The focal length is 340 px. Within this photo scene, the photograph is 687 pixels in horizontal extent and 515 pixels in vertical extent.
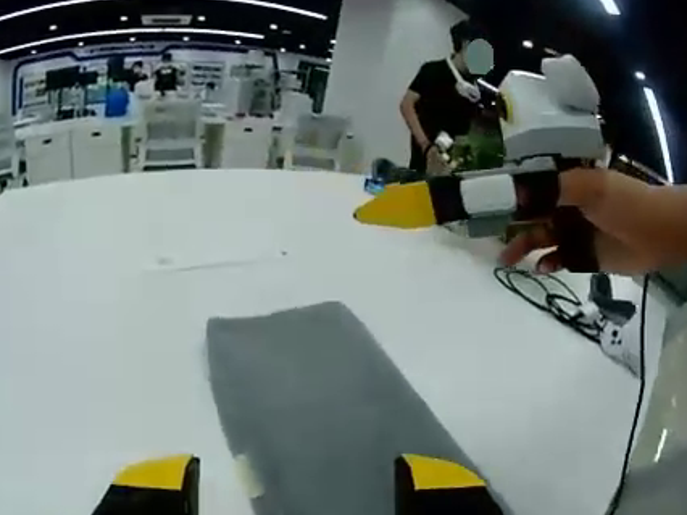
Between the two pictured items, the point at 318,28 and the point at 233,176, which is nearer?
the point at 233,176

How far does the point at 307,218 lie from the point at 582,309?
25.84 inches

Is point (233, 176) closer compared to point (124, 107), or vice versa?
point (233, 176)

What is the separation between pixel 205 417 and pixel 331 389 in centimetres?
12.8

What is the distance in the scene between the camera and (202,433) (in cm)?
24.2

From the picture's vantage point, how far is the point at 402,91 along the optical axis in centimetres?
296.6

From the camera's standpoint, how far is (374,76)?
3.13 meters

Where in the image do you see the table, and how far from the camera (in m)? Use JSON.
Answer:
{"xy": [49, 331], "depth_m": 0.280}

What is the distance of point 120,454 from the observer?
0.20 metres

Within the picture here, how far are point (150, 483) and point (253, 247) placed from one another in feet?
1.72

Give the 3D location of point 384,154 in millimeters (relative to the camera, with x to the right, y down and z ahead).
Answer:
(393, -974, 3115)

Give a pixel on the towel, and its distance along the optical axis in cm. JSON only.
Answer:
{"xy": [331, 468], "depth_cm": 24.3}

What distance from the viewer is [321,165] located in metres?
2.83

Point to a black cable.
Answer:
(626,459)

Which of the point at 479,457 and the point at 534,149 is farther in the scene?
the point at 479,457

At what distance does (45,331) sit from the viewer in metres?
0.28

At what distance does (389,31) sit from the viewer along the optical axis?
9.407 feet

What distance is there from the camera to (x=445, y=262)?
71.5 centimetres

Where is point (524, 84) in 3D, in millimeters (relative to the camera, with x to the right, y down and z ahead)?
(123, -120, 186)

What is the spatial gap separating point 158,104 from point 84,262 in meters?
2.34
